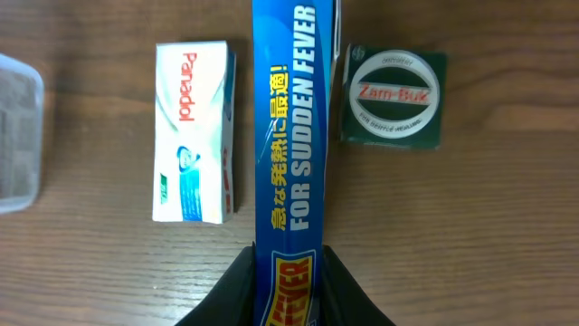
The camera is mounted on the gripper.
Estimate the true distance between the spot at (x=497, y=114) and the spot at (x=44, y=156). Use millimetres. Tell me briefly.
Approximately 345 mm.

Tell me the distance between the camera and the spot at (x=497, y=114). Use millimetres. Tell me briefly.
The spot at (x=497, y=114) sits about 207 mm away.

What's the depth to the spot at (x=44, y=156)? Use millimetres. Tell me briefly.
Approximately 232 mm.

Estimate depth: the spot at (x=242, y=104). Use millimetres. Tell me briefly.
About 221 mm.

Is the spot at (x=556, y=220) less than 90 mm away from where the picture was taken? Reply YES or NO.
NO

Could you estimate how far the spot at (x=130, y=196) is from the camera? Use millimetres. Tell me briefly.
About 225 mm.

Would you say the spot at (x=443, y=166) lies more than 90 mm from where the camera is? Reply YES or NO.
YES

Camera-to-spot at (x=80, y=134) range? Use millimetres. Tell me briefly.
Roughly 230 mm.

